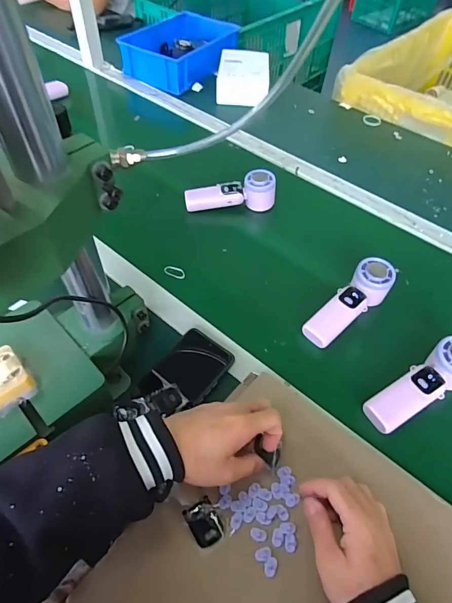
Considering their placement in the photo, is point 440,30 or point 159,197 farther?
point 440,30

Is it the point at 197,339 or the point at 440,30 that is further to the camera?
the point at 440,30

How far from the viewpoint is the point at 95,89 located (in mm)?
1080

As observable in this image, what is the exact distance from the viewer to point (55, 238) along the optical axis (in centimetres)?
29.5

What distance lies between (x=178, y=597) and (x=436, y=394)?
0.368m

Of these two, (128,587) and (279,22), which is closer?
(128,587)

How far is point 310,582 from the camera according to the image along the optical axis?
1.205 ft

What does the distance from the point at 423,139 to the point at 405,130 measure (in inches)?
1.85

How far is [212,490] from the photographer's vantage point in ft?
1.354

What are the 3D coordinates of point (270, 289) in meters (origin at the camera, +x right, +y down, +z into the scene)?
(0.071, -0.019, 0.610)

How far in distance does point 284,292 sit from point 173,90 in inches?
25.46

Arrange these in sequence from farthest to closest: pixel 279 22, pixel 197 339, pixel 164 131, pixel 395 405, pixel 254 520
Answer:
pixel 279 22, pixel 164 131, pixel 197 339, pixel 395 405, pixel 254 520

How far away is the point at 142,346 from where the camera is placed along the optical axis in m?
0.528

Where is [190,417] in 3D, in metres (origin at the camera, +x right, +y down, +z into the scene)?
(-0.035, 0.114, 0.380)

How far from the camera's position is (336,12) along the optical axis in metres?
1.412

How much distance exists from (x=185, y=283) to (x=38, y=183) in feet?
1.035

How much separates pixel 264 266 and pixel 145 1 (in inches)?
44.37

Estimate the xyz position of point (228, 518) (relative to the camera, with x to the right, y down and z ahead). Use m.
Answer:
(0.002, 0.224, 0.400)

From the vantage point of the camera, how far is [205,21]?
1074mm

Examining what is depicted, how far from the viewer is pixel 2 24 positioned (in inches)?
9.16

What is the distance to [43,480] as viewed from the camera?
305mm

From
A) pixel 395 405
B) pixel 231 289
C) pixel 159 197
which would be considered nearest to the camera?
pixel 395 405

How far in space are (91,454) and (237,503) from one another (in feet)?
0.578
